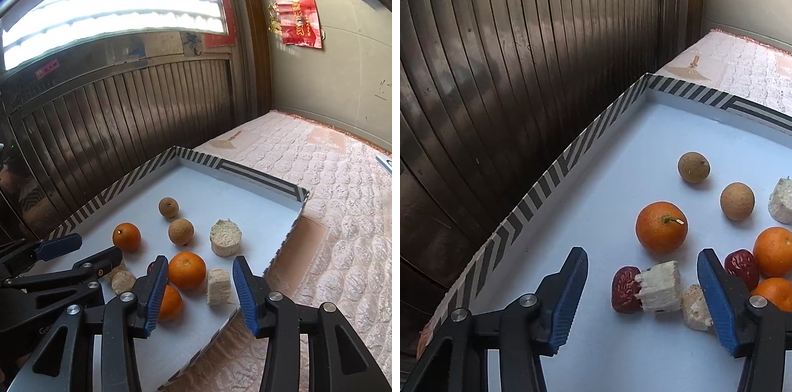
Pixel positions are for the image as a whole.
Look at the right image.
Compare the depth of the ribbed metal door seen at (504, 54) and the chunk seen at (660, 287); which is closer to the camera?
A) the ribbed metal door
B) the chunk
B
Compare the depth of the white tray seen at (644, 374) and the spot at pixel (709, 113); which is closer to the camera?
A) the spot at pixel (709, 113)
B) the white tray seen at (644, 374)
B
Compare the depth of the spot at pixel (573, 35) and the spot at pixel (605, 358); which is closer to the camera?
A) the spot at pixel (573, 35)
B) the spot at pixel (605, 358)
B
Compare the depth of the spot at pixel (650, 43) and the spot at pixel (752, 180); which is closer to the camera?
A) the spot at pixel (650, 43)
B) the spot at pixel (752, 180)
B
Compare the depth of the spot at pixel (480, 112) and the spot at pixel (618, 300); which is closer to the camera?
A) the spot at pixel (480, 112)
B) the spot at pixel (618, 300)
B
